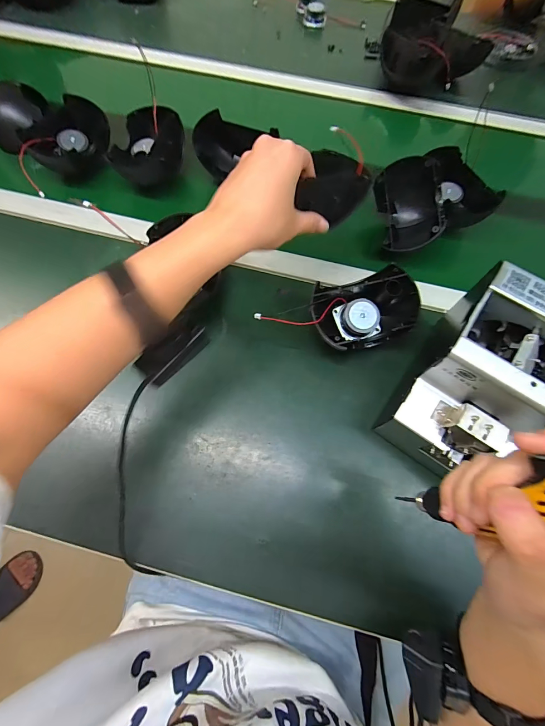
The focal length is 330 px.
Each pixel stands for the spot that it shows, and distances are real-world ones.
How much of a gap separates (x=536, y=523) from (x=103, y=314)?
0.280 metres

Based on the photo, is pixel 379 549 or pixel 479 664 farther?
pixel 379 549

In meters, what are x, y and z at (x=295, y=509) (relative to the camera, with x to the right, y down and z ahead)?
(0.026, 0.163, 0.367)

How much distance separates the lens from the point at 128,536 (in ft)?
1.151

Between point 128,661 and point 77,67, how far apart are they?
49.59 inches

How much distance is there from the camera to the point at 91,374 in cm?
24.1

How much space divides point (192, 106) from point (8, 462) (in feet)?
2.481

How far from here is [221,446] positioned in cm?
39.2

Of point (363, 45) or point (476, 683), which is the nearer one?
point (476, 683)

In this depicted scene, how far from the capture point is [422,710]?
271 mm

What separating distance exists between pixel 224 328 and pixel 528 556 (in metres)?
0.373

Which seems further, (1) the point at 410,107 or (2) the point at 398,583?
(1) the point at 410,107

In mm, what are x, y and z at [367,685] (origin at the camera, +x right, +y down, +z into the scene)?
(117, 398, 405)

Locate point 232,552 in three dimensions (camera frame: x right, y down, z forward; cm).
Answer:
(-4.3, 20.2, 35.0)

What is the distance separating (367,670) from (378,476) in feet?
0.854

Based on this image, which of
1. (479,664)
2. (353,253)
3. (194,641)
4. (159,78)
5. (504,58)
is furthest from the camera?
(504,58)

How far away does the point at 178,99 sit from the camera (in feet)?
2.177

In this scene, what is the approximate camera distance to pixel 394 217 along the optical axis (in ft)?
1.722

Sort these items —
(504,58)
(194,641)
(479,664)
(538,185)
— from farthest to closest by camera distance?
(538,185) → (504,58) → (194,641) → (479,664)

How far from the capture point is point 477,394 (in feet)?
1.068

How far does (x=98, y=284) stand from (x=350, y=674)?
0.541 metres

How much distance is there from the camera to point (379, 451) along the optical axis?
38.8 cm

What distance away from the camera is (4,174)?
713 mm
